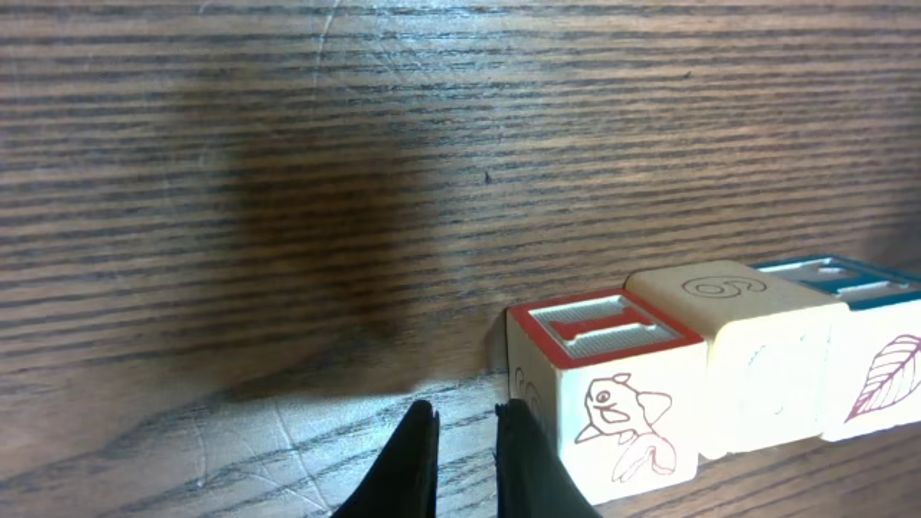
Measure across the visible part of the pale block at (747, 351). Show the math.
Actual size ≈ 4.1 cm
Edges: (729, 261), (767, 447)
Apparent size = √((767 − 729)² + (447 − 261)²) = 190 px
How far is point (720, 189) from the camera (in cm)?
11.0
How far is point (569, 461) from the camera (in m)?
0.084
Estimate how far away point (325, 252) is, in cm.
9.4
